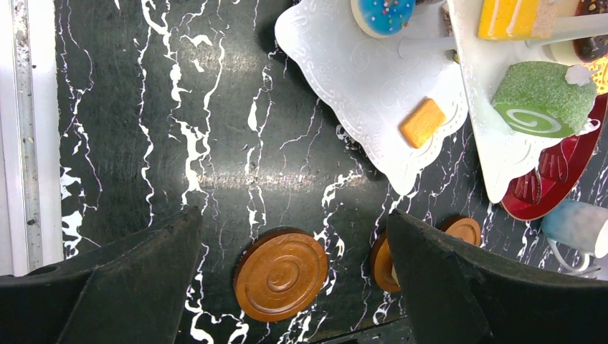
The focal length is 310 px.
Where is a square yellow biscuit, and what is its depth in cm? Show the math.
Position in the image: (425, 121)
Edge pixels: (407, 140), (439, 108)
Apparent size = √((439 − 407)² + (140 − 108)²) = 45 px
Real size ≈ 5.7 cm
Depth = focal length × real size ÷ apparent size = 310 × 5.7 ÷ 45 = 39.3 cm
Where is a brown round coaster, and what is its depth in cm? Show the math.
Position in the image: (282, 269)
Edge pixels: (244, 310), (315, 240)
Apparent size = √((315 − 244)² + (310 − 240)²) = 100 px
Real size ≈ 10.7 cm
Depth = focal length × real size ÷ apparent size = 310 × 10.7 ÷ 100 = 33.2 cm
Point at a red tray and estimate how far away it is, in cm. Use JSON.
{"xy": [577, 146], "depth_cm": 57.1}
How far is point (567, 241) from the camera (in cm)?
57.4
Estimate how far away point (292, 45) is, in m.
0.270
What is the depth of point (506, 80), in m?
0.227
